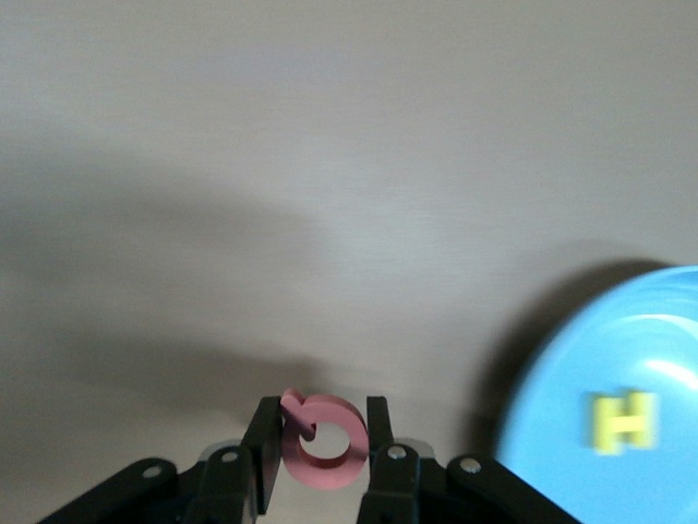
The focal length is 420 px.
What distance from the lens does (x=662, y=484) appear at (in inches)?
9.28

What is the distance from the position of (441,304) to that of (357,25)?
0.428 feet

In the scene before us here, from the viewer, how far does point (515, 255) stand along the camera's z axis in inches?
8.19

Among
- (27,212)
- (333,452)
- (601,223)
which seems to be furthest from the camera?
(601,223)

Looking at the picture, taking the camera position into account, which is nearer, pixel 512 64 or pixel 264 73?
pixel 264 73

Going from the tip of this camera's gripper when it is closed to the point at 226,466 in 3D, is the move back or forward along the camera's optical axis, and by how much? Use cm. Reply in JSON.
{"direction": "back", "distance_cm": 5.3}

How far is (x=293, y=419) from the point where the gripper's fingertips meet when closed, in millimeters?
22

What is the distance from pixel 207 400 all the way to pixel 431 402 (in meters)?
0.104

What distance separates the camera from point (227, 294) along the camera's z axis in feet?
0.592

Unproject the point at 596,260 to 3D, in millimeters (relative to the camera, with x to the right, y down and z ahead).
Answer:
(128, -2, 219)

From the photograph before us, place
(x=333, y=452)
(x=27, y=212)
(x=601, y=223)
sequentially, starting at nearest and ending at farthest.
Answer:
(x=27, y=212)
(x=333, y=452)
(x=601, y=223)

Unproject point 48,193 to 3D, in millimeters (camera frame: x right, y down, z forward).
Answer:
(-118, -27, 162)

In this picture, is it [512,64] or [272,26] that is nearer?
[272,26]

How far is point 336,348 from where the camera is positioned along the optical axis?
0.193 metres

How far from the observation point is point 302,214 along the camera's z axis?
0.184m

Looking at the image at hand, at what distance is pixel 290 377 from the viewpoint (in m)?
0.190

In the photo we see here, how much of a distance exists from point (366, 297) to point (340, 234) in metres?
0.031

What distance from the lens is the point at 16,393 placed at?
0.546 feet

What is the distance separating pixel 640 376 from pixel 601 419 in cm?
3.6

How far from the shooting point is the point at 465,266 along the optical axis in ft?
0.666

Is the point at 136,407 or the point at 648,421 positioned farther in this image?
the point at 648,421

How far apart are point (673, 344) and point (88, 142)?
0.988 feet

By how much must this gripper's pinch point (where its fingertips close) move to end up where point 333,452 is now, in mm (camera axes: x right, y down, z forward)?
(2, 29, 33)

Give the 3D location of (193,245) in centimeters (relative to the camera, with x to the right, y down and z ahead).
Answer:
(-6.6, -0.8, 17.6)

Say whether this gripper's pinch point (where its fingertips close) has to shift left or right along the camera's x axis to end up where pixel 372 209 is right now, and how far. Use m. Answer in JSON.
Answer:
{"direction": "right", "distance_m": 0.020}

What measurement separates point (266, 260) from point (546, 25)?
0.174 m

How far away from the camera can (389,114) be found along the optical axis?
18.9cm
